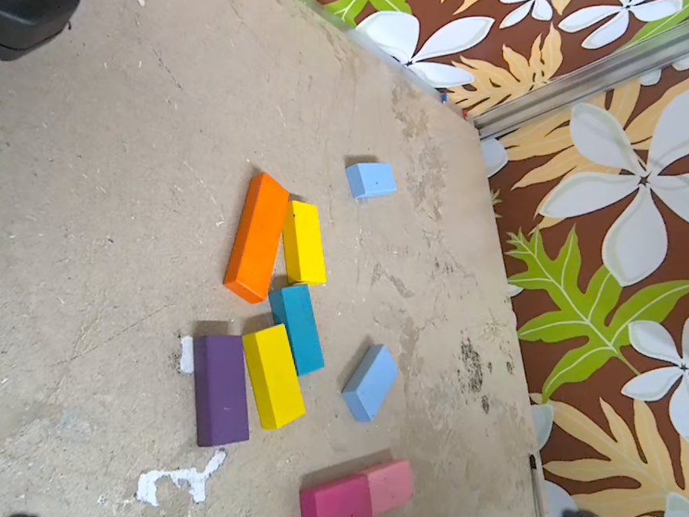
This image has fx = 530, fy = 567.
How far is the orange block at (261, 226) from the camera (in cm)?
39.1
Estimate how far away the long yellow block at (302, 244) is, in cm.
39.0
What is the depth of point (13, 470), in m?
0.24
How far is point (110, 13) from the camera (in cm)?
34.3
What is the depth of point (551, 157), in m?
0.81
